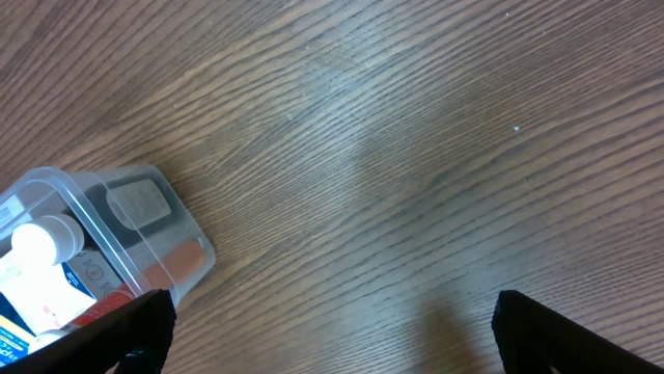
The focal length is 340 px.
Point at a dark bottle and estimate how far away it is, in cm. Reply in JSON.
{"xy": [135, 203], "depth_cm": 25.2}
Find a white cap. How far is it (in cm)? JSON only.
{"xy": [47, 239], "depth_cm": 19.6}
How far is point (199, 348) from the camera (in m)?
0.343
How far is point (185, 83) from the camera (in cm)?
28.1
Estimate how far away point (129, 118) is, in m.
0.298
